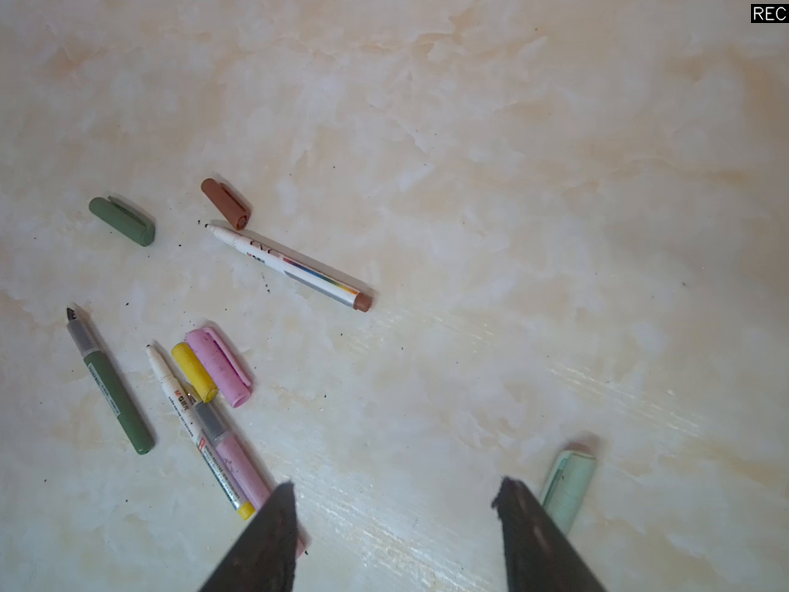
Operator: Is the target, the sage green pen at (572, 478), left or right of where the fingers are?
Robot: right
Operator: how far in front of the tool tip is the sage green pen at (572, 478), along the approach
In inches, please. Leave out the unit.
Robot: 3.1
